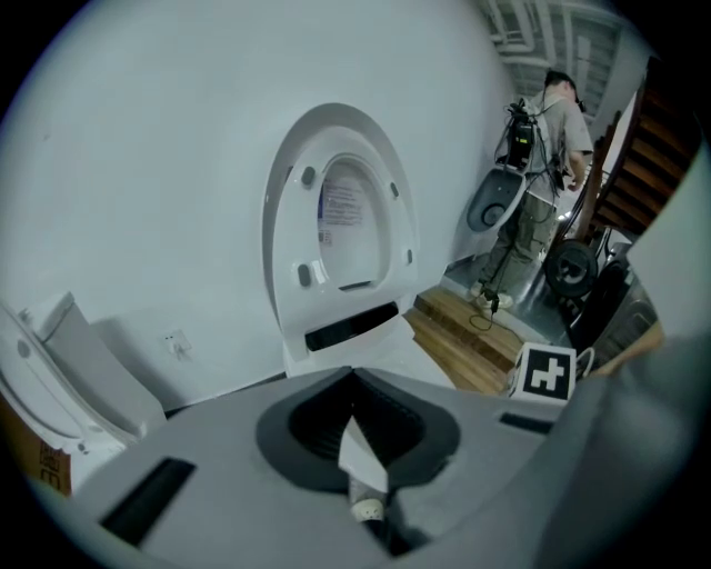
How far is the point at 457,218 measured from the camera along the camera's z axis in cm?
100.7

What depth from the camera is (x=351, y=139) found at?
31.0 cm

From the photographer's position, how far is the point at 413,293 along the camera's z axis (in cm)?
112.7

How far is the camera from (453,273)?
4.560 feet

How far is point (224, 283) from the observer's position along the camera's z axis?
371 millimetres

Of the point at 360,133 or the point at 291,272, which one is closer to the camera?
the point at 291,272

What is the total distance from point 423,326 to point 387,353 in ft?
2.253

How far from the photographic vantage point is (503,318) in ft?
3.185

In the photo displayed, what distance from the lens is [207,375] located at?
438mm

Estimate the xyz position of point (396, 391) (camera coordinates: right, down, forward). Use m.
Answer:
(0.021, 0.054, 0.075)

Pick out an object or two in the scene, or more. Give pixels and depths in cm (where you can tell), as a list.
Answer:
- person (547, 167)
- raised seat (339, 229): 39.2 cm

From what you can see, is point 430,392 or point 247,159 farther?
point 247,159

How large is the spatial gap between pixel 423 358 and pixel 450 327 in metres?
0.670

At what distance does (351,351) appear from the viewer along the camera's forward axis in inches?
16.13

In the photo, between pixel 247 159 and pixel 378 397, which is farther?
pixel 247 159

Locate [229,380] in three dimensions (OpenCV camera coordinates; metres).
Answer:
(-0.482, 0.372, 0.507)

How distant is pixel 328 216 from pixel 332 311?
214 millimetres

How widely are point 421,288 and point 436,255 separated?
0.260 metres
